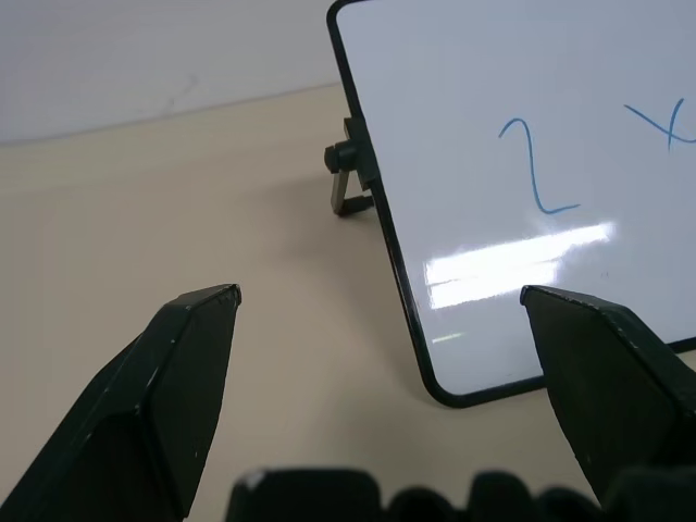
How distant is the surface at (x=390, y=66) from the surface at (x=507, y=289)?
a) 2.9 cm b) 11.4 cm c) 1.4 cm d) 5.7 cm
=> b)
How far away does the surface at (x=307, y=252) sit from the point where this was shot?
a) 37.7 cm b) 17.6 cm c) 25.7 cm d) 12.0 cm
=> c)
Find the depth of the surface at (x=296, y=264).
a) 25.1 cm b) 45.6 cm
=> a)
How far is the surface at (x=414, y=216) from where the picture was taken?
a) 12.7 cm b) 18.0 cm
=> b)
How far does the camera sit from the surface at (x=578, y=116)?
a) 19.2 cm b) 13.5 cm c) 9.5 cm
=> a)
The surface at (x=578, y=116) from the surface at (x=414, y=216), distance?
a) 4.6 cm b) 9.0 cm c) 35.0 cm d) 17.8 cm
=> b)
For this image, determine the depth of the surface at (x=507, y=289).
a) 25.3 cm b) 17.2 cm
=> b)
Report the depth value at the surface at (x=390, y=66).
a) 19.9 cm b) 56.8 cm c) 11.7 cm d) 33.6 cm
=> a)
